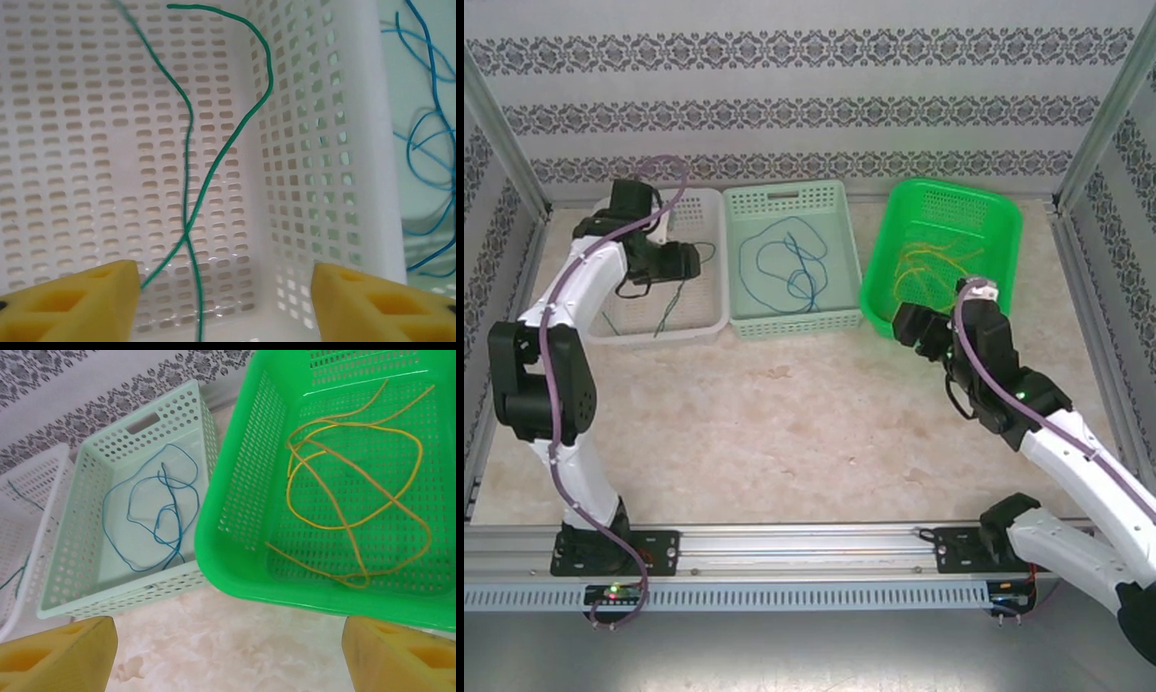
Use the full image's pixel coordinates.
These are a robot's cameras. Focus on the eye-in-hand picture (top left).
[request] Camera-to-white perforated plastic basket @ (320,179) range? (Unit: centimeters) Return JSON.
[reply] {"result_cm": 15.9}
[request] am i left of the white perforated plastic basket @ (320,179)
Return JSON.
[reply] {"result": true}
